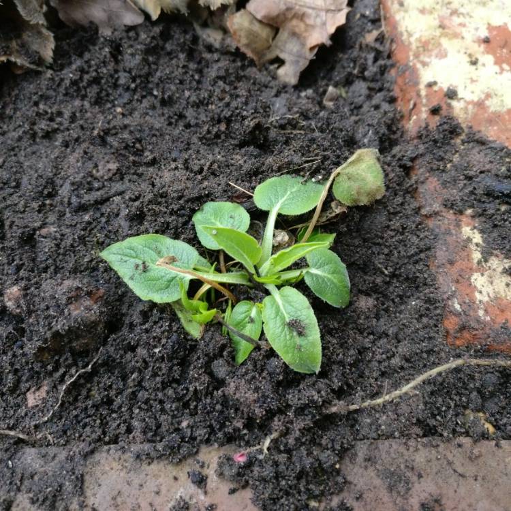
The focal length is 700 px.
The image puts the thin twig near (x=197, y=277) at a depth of 52.0 cm.
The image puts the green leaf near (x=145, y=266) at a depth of 53.0 cm.
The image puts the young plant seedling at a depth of 54.8 cm.
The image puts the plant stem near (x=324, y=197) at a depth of 56.9 cm.
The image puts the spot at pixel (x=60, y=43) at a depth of 66.8 cm.
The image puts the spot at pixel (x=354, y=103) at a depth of 66.4 cm.
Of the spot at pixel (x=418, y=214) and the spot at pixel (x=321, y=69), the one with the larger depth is the spot at pixel (x=321, y=69).
